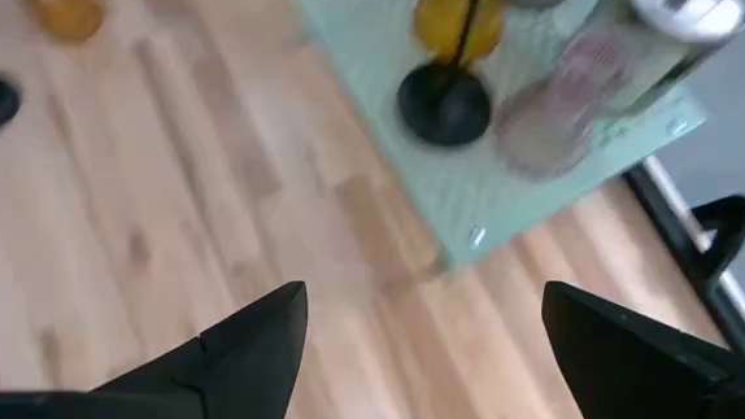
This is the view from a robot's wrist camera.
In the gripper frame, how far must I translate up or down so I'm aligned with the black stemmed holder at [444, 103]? It's 3.3 cm up.
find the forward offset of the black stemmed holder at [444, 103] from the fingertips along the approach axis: The black stemmed holder at [444, 103]: 20.8 cm.
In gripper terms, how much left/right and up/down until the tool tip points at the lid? Approximately 15.2 cm right and 8.2 cm up.
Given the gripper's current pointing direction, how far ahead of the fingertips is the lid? Estimated 15.3 cm.
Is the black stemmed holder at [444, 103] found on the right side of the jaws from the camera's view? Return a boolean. true
